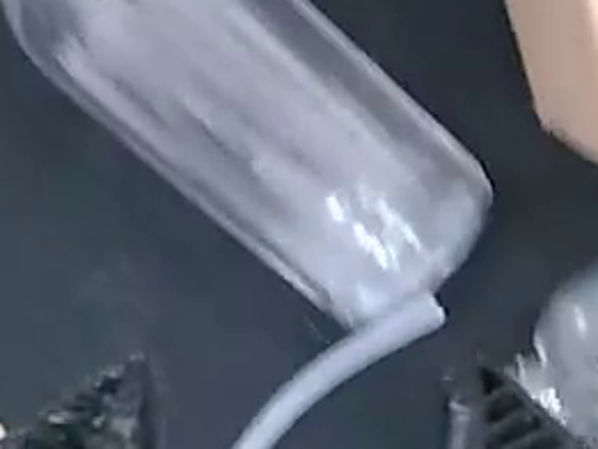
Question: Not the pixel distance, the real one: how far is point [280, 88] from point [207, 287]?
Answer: 61 millimeters

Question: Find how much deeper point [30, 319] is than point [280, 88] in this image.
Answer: 41 millimeters

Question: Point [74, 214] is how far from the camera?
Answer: 223 millimeters

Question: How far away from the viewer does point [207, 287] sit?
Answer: 232 millimeters

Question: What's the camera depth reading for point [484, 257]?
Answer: 237 millimeters

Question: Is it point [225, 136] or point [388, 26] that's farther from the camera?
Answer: point [388, 26]

